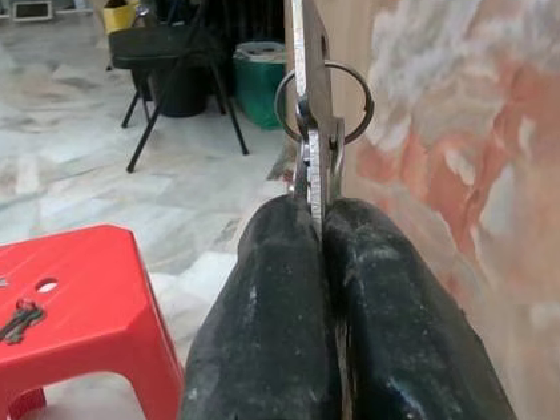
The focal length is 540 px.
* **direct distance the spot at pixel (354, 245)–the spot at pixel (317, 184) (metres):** 0.023
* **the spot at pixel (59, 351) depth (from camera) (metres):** 0.635
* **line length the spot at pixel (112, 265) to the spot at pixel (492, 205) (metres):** 0.622
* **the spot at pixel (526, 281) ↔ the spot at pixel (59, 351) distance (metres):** 0.567
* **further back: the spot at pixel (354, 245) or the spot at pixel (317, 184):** spot at pixel (317, 184)
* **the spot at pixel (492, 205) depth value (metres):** 0.249
